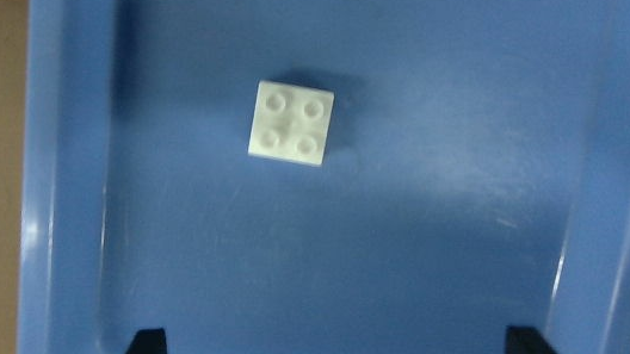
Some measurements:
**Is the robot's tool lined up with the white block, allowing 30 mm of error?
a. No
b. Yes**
a

